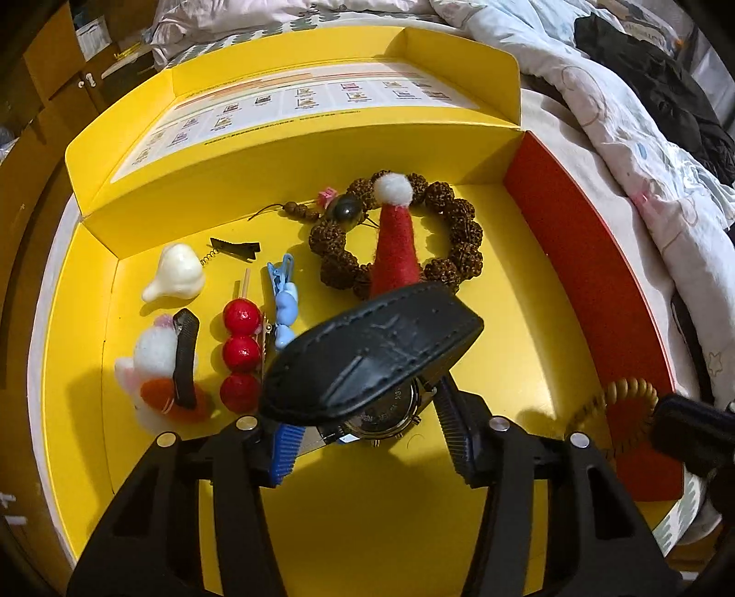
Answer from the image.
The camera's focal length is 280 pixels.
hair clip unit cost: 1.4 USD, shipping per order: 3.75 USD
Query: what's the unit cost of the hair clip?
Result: 1.4 USD
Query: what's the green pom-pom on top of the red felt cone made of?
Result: it's white, not green; looks like fuzzy felt
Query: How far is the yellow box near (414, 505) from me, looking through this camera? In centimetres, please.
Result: approximately 10.3 centimetres
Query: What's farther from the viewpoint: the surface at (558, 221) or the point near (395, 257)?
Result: the surface at (558, 221)
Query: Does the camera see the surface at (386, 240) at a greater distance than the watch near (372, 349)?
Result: yes
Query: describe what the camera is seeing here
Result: A black gripper holds a watch with a black strap over an open yellow box containing a brown beaded bracelet, a red felt cone and a few small trinkets, with bedding around it.
